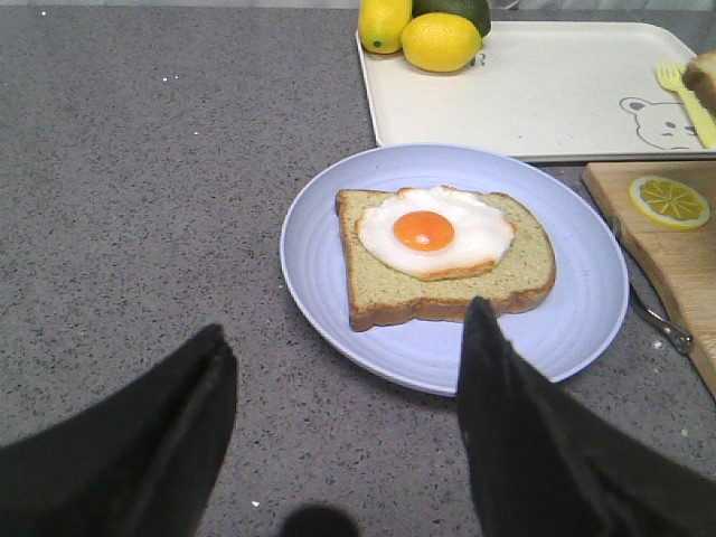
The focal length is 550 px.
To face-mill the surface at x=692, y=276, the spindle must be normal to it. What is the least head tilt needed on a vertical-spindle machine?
1 deg
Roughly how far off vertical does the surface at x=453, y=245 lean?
81 deg
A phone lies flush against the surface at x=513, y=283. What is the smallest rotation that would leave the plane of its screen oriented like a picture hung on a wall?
88 deg
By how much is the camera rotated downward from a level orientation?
47 deg
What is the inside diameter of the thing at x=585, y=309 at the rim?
22 cm
